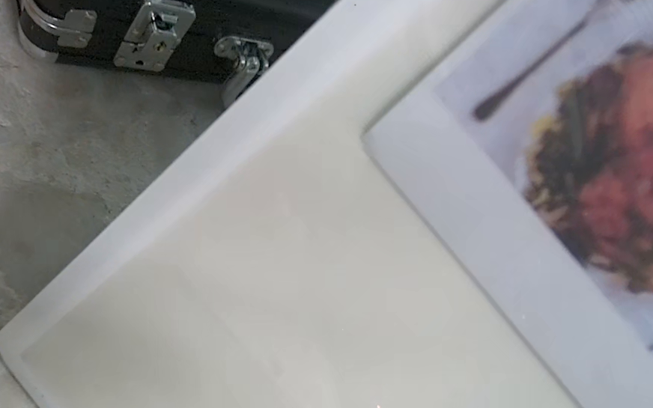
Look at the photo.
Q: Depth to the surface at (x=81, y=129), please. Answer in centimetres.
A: 22.7 cm
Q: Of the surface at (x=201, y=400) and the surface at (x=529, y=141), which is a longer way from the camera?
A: the surface at (x=201, y=400)
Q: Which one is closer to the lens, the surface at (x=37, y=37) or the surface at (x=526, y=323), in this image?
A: the surface at (x=526, y=323)
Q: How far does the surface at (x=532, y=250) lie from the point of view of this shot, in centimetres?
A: 10.2 cm
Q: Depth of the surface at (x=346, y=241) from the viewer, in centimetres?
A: 11.0 cm
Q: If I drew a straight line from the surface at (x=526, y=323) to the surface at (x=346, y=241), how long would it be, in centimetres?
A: 3.7 cm
